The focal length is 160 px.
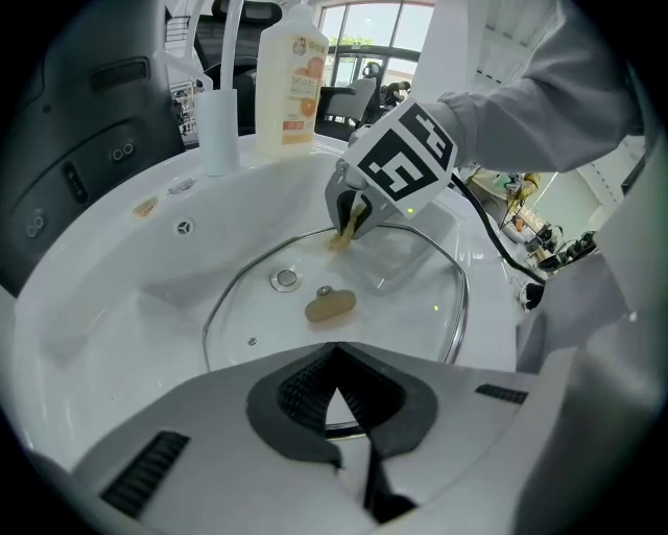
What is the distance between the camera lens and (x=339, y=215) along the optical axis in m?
0.24

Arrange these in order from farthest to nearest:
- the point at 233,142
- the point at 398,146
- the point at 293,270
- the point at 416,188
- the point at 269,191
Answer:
the point at 293,270
the point at 269,191
the point at 233,142
the point at 416,188
the point at 398,146

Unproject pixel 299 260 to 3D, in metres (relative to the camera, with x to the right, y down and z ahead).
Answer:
(-0.069, -0.011, 0.311)

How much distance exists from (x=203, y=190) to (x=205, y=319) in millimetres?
182

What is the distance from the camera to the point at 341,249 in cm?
26.3

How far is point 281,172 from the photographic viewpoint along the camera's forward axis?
0.785 feet

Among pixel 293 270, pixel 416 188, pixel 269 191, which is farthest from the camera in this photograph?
pixel 293 270

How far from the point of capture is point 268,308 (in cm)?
24.2

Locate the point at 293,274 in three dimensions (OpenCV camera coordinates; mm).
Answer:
(-75, 15, 292)

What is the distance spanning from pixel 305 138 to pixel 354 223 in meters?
0.18

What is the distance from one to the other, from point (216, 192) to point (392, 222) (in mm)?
294

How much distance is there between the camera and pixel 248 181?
7.98 inches

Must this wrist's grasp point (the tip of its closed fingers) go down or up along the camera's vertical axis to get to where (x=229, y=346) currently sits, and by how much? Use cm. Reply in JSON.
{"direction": "down", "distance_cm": 6.0}

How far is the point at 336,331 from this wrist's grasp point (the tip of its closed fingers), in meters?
0.14

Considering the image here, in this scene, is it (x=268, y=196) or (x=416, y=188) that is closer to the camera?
(x=416, y=188)

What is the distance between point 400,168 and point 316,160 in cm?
23.5

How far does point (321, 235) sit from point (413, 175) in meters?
0.25

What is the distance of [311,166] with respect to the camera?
28.2cm

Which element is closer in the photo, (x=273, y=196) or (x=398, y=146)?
(x=398, y=146)

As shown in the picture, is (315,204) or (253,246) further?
(315,204)

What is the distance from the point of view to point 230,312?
0.22 meters

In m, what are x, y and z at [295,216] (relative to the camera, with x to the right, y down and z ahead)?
(-0.078, -0.102, 0.312)

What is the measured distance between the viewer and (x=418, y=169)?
0.10m

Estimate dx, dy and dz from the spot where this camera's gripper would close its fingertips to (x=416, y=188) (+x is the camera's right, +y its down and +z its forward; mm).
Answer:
(63, -120, 8)

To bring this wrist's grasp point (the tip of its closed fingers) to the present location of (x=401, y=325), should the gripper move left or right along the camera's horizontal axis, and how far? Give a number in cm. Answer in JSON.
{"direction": "right", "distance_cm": 9.7}

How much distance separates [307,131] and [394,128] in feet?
0.73

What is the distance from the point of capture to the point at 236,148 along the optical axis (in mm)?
169
